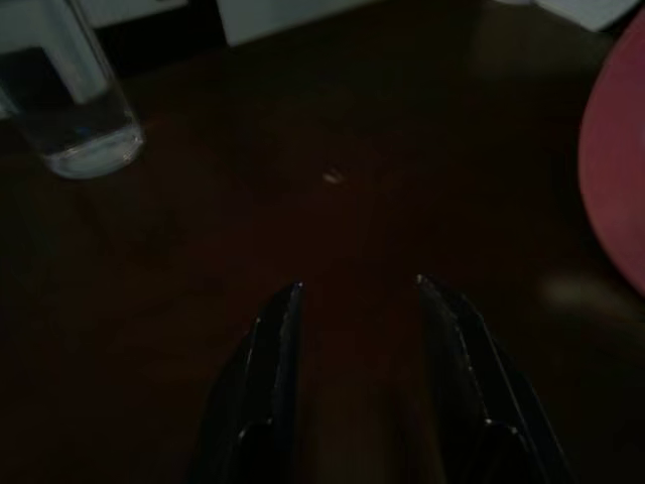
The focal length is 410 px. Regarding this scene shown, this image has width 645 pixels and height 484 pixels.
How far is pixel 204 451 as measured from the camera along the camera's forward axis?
0.063 meters

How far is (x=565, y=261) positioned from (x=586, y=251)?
14 mm

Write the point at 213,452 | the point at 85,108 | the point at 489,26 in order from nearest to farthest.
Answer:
the point at 213,452
the point at 85,108
the point at 489,26

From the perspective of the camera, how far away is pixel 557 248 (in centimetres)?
21.7

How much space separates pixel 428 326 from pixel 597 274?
0.155 metres

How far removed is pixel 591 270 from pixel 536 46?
281 millimetres

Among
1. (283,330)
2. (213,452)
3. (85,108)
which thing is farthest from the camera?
(85,108)

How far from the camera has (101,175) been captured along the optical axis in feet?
0.988

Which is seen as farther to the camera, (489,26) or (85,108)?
(489,26)

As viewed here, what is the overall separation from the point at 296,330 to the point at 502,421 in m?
0.044

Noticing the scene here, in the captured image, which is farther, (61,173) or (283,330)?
(61,173)

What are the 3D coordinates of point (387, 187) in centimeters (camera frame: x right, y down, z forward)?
(3.8, -3.5, 26.0)

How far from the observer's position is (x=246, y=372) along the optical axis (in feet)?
0.241

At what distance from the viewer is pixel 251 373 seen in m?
0.073

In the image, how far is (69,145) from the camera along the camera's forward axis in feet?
0.884

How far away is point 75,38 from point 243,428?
0.266m

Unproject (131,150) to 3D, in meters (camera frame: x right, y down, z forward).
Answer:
(-0.138, -0.066, 0.293)

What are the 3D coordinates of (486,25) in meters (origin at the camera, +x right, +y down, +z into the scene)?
(0.168, -0.229, 0.433)

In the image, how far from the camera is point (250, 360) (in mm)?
76

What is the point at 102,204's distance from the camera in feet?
0.915

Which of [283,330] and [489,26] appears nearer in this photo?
[283,330]

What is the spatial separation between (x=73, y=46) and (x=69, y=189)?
0.326 ft

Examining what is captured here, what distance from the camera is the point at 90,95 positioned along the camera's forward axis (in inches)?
10.25
